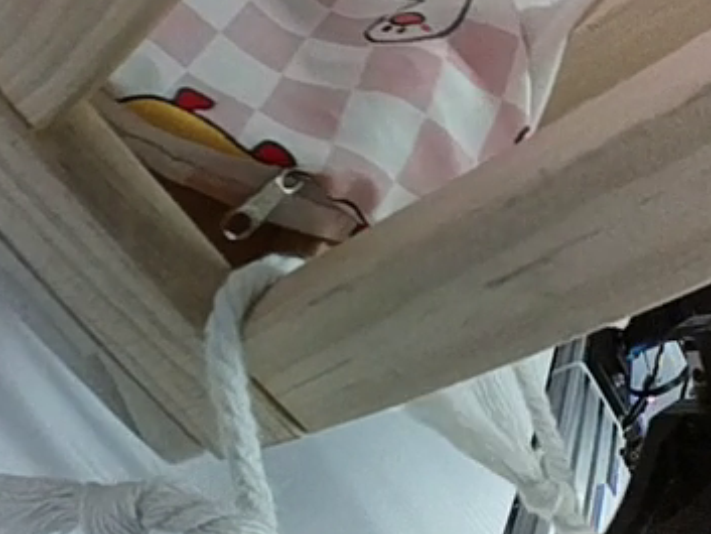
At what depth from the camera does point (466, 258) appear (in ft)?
0.29

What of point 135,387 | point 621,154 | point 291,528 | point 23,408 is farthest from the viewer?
point 291,528

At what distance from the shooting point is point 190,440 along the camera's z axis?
5.18 inches

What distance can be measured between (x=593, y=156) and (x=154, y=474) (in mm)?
204

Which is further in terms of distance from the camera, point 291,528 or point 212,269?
point 291,528

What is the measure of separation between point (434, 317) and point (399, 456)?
0.869 feet

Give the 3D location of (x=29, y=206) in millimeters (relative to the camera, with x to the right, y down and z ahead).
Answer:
(-55, -10, 106)

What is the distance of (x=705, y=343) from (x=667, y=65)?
6.82 inches

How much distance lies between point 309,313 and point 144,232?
31 mm

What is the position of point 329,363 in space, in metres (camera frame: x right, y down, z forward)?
(-0.004, 0.015, 0.107)

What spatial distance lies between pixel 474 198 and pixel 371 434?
0.26 meters

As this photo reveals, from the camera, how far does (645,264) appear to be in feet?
0.27

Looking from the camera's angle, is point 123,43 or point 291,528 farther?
point 291,528

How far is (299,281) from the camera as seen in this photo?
10.5cm

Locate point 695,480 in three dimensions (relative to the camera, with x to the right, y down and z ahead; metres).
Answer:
(0.113, 0.070, 0.201)

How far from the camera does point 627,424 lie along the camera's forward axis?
0.59 meters

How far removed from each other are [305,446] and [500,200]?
0.761 ft

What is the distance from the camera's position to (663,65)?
0.07 metres

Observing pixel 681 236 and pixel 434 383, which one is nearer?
pixel 681 236

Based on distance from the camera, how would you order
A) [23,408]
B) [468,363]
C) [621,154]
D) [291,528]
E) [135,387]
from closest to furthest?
1. [621,154]
2. [468,363]
3. [135,387]
4. [23,408]
5. [291,528]

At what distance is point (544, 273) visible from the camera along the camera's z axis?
86 mm

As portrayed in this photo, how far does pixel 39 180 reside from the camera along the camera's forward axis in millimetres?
102

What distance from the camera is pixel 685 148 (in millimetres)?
70
